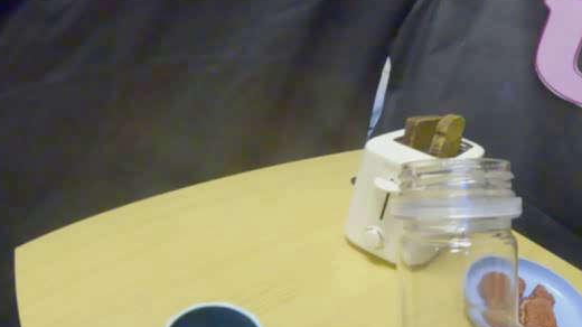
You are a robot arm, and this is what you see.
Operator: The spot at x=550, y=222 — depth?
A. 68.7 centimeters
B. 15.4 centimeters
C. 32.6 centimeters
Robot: A. 68.7 centimeters
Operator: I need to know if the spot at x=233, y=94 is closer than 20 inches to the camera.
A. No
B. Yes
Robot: A. No
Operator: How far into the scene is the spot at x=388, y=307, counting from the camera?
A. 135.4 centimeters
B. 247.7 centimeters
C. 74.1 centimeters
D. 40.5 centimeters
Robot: D. 40.5 centimeters
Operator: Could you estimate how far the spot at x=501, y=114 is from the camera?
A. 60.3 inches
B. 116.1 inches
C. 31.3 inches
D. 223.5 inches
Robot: C. 31.3 inches
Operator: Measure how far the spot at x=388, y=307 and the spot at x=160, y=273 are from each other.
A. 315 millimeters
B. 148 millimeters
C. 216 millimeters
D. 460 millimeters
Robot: A. 315 millimeters
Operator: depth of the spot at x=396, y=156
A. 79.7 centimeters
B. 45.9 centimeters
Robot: B. 45.9 centimeters
